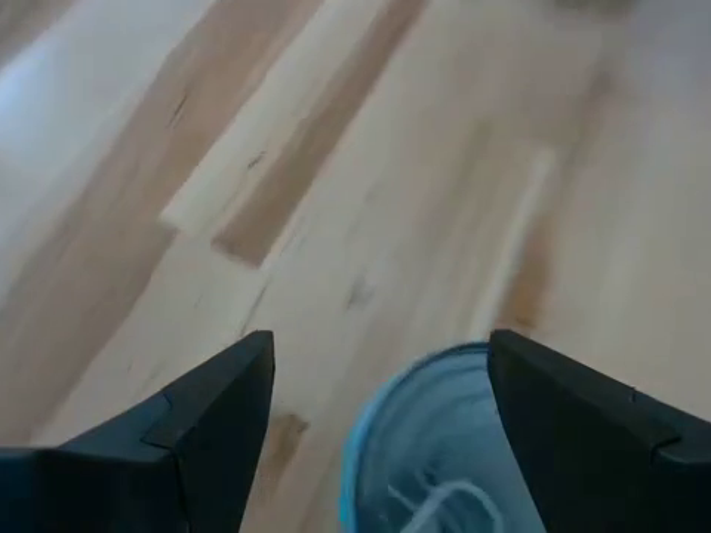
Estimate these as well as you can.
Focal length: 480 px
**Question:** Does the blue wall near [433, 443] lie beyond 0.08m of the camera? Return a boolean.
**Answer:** True

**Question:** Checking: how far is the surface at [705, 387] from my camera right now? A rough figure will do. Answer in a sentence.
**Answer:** The camera is separated from the surface at [705, 387] by 0.19m.

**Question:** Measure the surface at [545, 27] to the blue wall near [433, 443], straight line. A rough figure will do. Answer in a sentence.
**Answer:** Taking depth into account, the surface at [545, 27] and the blue wall near [433, 443] are 0.21m apart.

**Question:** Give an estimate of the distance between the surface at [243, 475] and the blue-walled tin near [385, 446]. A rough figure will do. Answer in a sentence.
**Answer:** The straight-line distance between the surface at [243, 475] and the blue-walled tin near [385, 446] is 0.08m.

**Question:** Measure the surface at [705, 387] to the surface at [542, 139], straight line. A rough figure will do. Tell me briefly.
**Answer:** Straight-line distance, the surface at [705, 387] to the surface at [542, 139]: 0.12m.

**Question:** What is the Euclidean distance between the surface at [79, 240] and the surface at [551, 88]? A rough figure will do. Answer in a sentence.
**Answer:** Between the surface at [79, 240] and the surface at [551, 88], the distance is 0.22m.

